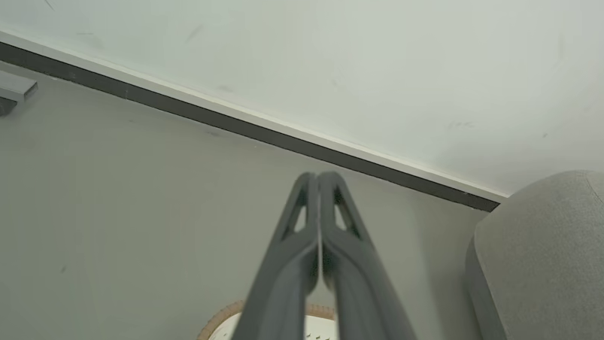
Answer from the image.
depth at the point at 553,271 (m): 0.51
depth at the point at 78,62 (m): 0.69
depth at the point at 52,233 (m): 0.52
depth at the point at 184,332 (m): 0.50
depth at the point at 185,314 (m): 0.52
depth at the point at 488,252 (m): 0.63
